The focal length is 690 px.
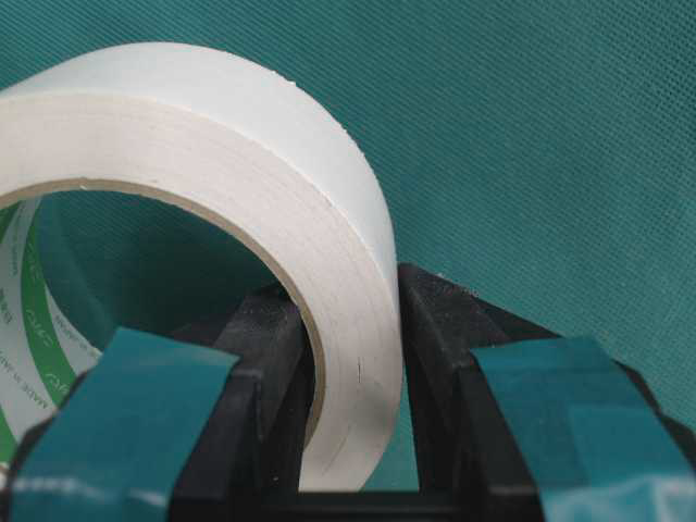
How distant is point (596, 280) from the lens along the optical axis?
17.2 centimetres

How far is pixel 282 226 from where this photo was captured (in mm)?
110

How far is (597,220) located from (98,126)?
0.390 feet

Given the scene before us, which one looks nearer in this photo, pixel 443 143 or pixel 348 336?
pixel 348 336

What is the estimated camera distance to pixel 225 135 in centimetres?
10.3

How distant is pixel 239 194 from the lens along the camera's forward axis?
10.7cm

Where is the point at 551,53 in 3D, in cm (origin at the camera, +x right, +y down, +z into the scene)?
(4.9, -4.6, 15.7)

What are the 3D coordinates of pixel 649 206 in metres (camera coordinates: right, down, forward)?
(0.075, -0.012, 0.165)

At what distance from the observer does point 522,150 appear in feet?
0.541

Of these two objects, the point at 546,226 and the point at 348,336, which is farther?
the point at 546,226

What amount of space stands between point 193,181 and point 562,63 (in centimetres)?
9.5

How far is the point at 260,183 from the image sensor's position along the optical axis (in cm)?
10.6

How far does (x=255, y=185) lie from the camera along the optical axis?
0.106 metres

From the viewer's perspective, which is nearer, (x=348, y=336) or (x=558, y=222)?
(x=348, y=336)

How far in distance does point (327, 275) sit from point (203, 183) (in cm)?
2.5

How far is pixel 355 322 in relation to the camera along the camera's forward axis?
0.119 meters

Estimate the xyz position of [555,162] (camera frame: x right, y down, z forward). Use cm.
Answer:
(5.2, -2.2, 16.5)

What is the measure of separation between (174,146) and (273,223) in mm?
19

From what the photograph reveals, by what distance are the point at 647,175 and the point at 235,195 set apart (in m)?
0.106

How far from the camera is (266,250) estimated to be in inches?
4.40
